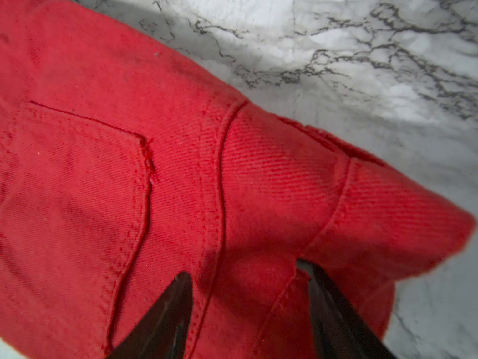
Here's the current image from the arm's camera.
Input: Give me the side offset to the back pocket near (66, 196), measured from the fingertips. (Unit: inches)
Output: 4.0in to the left
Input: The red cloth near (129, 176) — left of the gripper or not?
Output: yep
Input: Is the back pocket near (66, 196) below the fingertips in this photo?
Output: nope
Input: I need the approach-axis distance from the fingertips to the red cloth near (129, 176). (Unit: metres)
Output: 0.026m
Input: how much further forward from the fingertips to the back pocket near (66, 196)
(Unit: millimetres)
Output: 33mm
